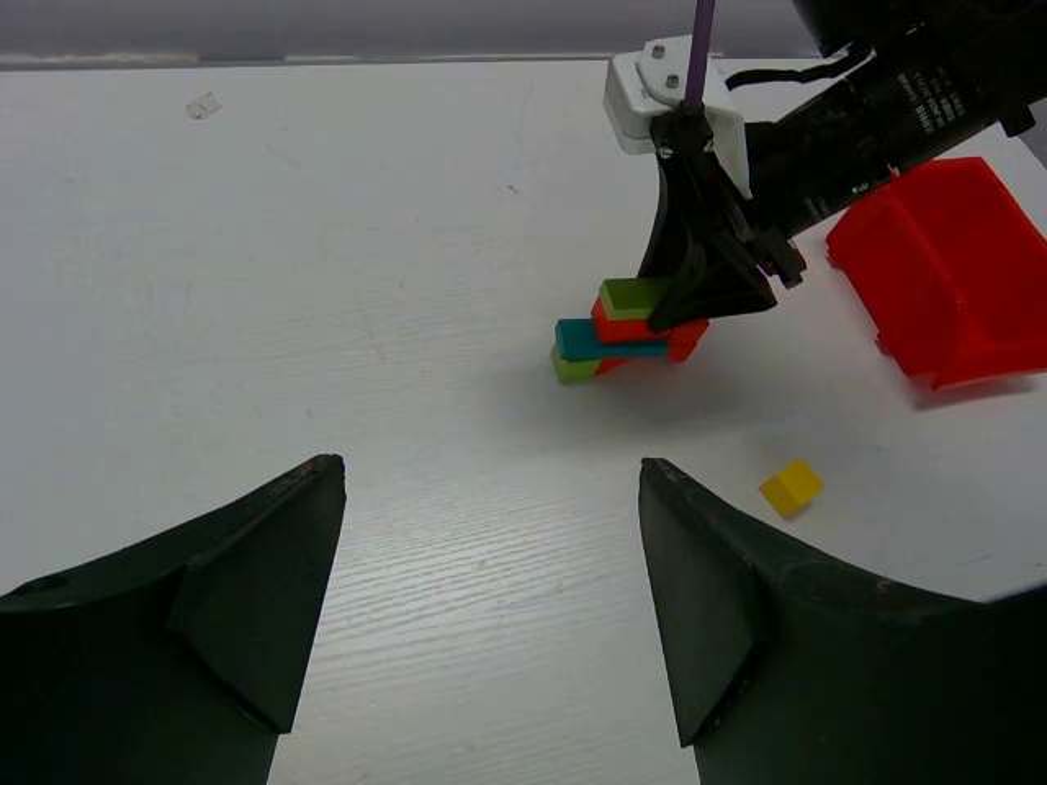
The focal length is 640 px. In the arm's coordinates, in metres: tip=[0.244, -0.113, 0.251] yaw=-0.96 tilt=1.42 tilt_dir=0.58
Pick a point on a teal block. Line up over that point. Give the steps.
Teal block: pixel (579, 344)
Spot straight below the gripper: (422, 648)
Offset right in the image ≈ 0.089 m
Offset up in the image ≈ 0.188 m
Image right, in the arm's axes = (cos(yaw), sin(yaw)) = (cos(-0.96), sin(-0.96)) = (0.574, -0.819)
Image up, in the arm's axes = (-sin(yaw), cos(yaw)) = (0.819, 0.574)
Move = offset right · image right + offset up · image up = 0.089 · (0.574, -0.819) + 0.188 · (0.819, 0.574) = (0.205, 0.035) m
New position = tip + move = (0.244, -0.113) + (0.205, 0.035) = (0.449, -0.078) m
Length of the move = √(0.205² + 0.035²) = 0.208 m
Lined up already (within 0.02 m)? 0.208 ≥ 0.02, so no
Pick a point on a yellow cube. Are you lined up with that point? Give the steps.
Yellow cube: pixel (794, 486)
Spot straight below the gripper: (422, 648)
Offset right in the image ≈ 0.231 m
Offset up in the image ≈ 0.101 m
Image right, in the arm's axes = (cos(yaw), sin(yaw)) = (cos(-0.96), sin(-0.96)) = (0.574, -0.819)
Image up, in the arm's axes = (-sin(yaw), cos(yaw)) = (0.819, 0.574)
Move = offset right · image right + offset up · image up = 0.231 · (0.574, -0.819) + 0.101 · (0.819, 0.574) = (0.215, -0.131) m
New position = tip + move = (0.244, -0.113) + (0.215, -0.131) = (0.459, -0.244) m
Length of the move = √(0.215² + (-0.131)²) = 0.252 m
Lined up (within 0.02 m)? 0.252 ≥ 0.02, so no
